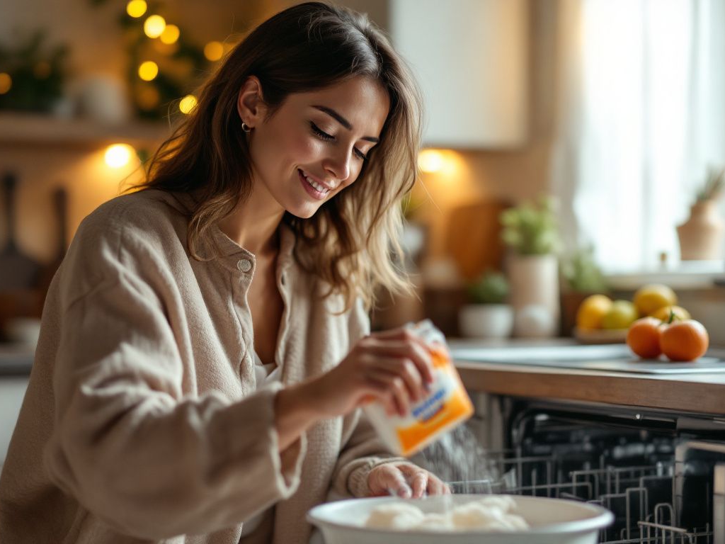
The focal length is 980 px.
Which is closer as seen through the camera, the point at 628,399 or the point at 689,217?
the point at 628,399

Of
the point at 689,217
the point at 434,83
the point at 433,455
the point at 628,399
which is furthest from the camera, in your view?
the point at 434,83

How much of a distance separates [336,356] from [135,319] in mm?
523

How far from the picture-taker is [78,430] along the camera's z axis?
0.91 meters

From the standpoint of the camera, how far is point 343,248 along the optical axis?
1.55 metres

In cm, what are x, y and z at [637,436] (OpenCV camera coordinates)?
(45, 27, 163)

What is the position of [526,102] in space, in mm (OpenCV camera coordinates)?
(513, -531, 3093)

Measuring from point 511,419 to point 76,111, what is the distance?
2.04 m

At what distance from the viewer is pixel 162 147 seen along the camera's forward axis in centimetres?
145

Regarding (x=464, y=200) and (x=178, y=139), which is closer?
(x=178, y=139)

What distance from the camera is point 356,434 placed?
150 cm

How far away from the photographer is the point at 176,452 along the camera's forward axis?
0.88m

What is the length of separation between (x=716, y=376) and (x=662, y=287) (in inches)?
47.3

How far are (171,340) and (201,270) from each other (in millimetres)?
271

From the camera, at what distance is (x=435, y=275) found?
3108 millimetres

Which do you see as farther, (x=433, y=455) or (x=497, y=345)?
(x=497, y=345)

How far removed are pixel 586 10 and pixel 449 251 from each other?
33.9 inches

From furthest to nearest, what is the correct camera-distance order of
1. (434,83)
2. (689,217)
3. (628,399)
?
(434,83), (689,217), (628,399)

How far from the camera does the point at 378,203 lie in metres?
1.54

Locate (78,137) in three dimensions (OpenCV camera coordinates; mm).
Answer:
(-891, -424, 3043)

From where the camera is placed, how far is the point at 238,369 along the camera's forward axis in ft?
4.26

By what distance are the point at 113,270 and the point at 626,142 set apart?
2.10 m

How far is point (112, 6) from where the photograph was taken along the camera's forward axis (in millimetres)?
3308
